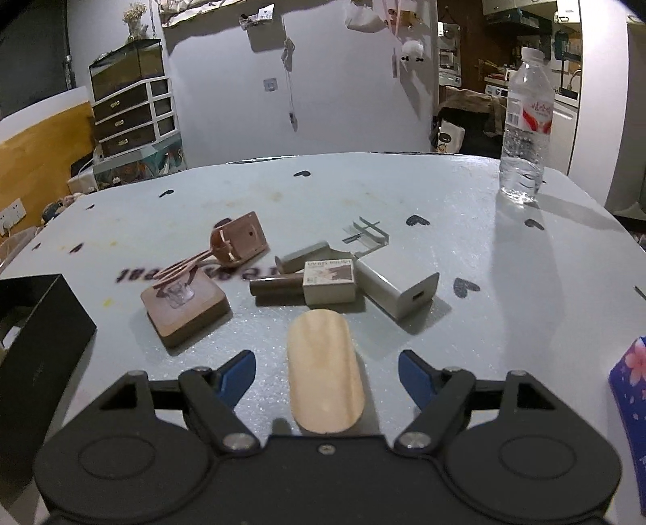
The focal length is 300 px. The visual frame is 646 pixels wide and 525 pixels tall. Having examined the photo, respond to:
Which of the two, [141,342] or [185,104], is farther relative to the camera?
[185,104]

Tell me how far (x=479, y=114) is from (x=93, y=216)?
4.156ft

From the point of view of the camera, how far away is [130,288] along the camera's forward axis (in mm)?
272

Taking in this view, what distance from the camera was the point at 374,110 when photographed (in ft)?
3.488

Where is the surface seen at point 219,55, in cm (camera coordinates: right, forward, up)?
(-45.9, 92.8, 93.3)

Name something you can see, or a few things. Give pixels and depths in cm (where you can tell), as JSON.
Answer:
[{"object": "upside-down lettering", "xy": [140, 274], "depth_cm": 28.8}, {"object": "black box", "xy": [36, 347]}, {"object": "wooden block", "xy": [186, 311], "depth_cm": 21.9}]

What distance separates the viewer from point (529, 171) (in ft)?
1.060

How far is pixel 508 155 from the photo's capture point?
336mm

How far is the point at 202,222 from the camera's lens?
0.366 meters

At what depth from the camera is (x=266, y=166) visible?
0.512 meters

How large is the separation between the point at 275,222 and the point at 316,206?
0.057 m

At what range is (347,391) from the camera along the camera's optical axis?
150mm

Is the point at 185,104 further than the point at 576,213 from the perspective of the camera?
Yes

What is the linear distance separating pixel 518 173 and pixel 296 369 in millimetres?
379

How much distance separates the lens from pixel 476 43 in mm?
2148

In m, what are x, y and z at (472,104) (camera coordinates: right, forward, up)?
(0.549, 0.913, 0.673)

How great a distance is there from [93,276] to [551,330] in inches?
19.41
